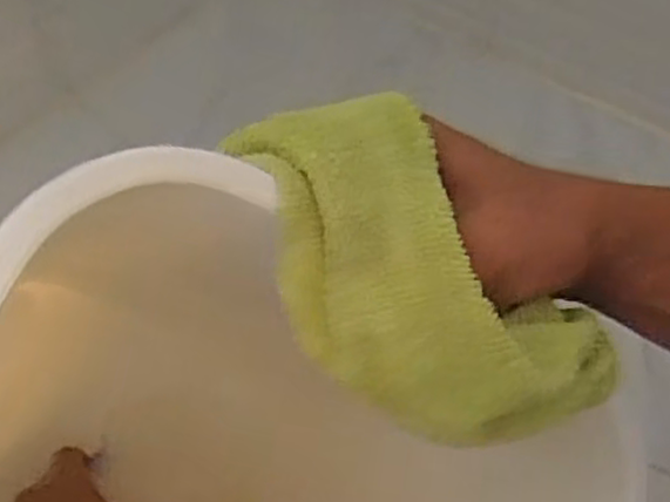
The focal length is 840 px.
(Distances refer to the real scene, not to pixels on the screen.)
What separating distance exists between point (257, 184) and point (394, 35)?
2.704 ft

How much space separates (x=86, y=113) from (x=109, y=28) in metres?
0.09

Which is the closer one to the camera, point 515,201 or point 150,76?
point 515,201

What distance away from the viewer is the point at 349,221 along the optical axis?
0.25 metres

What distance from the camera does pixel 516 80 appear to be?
1.00 meters

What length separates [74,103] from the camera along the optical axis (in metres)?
0.86

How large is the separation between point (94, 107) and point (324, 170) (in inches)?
27.20

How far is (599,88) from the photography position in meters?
0.93

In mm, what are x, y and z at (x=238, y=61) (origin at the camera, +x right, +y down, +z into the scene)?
(-117, -231, 1029)

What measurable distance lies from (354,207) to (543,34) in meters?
0.76

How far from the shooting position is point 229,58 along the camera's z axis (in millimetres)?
1019

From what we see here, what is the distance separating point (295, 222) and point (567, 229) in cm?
9.1

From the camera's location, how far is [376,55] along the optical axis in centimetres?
103.9

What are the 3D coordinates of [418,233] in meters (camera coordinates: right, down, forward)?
(0.024, -0.005, 0.241)

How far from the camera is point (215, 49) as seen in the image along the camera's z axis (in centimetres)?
100.3

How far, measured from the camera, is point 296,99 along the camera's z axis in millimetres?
1073

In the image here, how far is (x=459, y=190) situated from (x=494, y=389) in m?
0.06

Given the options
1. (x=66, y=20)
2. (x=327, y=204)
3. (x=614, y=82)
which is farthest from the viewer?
(x=614, y=82)

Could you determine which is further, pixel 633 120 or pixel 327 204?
pixel 633 120

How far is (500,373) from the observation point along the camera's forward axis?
247 millimetres

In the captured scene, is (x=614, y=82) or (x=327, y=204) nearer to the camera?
(x=327, y=204)

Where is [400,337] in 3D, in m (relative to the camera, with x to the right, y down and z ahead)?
(0.019, 0.025, 0.250)

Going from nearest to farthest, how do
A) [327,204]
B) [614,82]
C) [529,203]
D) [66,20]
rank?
[327,204] → [529,203] → [66,20] → [614,82]
